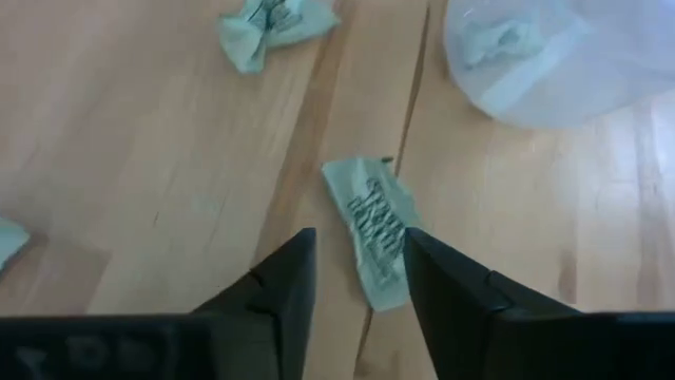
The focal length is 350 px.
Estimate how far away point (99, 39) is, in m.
0.128
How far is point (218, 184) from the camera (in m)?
0.123
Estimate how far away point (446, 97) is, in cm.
15.5
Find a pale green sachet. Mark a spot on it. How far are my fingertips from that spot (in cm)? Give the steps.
Where the fingertips would meet: at (368, 246), depth ≈ 10.9 cm
Pale green sachet: at (373, 201), depth ≈ 13.2 cm
Ahead = object depth - fingertip depth = 13.2 - 10.9 = 2.3 cm
Right of the fingertips ≈ 0.4 cm
Down from the fingertips ≈ -1.3 cm
Straight-line distance = sqrt(ahead^2 + right^2 + down^2) = sqrt(2.3^2 + 0.4^2 + (-1.3)^2) = 2.7 cm
